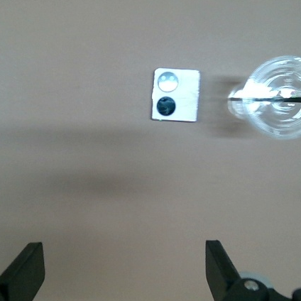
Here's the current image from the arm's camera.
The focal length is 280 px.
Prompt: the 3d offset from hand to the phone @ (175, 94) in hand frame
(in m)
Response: Right 0.069 m, up 0.109 m and forward 0.314 m.

